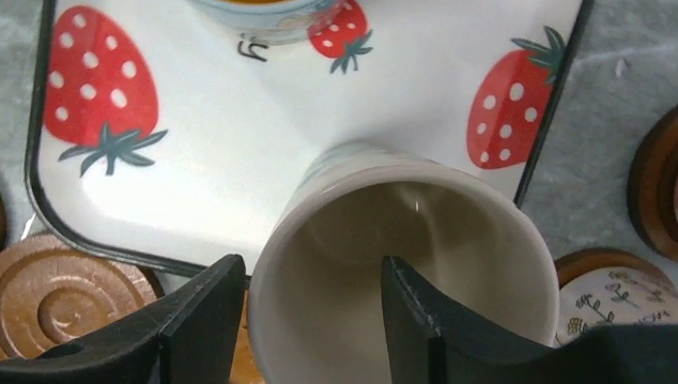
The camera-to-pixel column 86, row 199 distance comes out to 25.8 cm.
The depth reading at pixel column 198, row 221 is 26.6 cm.
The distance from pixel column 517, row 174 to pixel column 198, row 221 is 18.4 cm.
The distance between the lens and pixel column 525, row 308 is 14.5 cm.
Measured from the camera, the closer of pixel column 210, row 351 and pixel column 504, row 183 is pixel column 210, row 351.
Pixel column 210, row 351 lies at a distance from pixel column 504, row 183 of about 20.9 cm.
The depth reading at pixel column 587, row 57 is 26.6 cm.
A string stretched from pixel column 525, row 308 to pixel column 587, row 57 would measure 18.5 cm.
